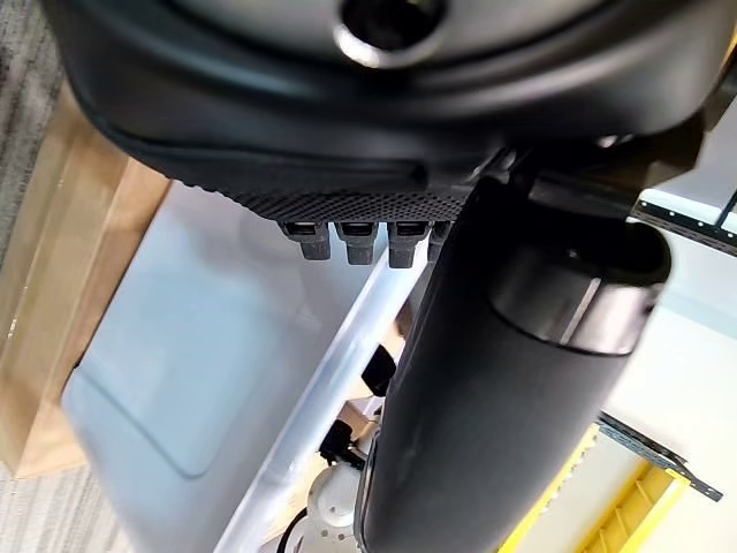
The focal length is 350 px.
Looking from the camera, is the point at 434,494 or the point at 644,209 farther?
the point at 644,209

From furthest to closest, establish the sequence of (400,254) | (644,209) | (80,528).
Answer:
(644,209) → (80,528) → (400,254)

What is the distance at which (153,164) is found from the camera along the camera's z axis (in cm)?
6.0

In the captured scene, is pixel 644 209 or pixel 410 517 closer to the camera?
pixel 410 517

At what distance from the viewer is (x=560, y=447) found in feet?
0.203

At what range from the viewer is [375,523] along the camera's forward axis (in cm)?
8.0

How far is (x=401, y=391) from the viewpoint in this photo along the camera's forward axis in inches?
2.69

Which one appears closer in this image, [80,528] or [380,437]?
[380,437]

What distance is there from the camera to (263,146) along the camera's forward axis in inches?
2.14

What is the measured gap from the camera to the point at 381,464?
74 millimetres

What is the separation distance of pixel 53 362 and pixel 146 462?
0.294m

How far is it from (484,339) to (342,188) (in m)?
0.036

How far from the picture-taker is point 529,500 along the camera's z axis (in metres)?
0.070

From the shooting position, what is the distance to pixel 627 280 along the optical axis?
47 millimetres

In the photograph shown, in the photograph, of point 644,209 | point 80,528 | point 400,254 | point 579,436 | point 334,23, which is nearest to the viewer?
point 334,23

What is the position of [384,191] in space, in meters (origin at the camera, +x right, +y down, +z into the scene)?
(0.000, -0.018, 0.063)

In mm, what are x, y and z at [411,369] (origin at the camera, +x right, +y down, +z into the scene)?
(5, 15, 66)

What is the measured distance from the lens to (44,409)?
1.544 feet

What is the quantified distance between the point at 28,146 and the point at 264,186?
534mm

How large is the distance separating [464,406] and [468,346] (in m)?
0.011

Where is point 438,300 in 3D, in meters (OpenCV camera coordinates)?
(0.009, 0.002, 0.061)

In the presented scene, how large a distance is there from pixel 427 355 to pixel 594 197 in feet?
0.117
